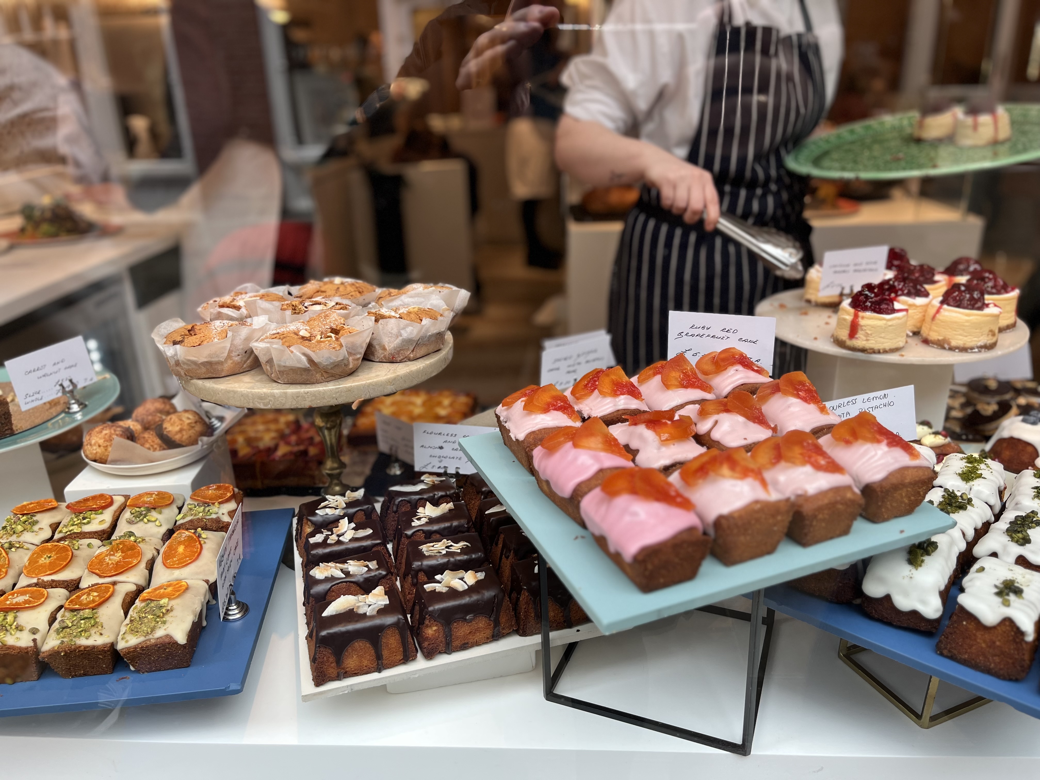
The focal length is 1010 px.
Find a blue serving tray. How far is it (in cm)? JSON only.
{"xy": [676, 598], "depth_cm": 60.5}
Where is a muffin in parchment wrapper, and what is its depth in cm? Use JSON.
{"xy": [317, 357], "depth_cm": 79.4}
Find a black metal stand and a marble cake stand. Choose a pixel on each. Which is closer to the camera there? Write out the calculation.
Black metal stand: pixel (666, 728), depth ≈ 71.0 cm
Marble cake stand: pixel (321, 395), depth ≈ 78.8 cm
Compare the depths: 71.0 < 78.8
Closer to the camera: black metal stand
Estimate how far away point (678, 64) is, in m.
1.051
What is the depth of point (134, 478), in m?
0.913
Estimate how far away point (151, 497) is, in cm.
87.8
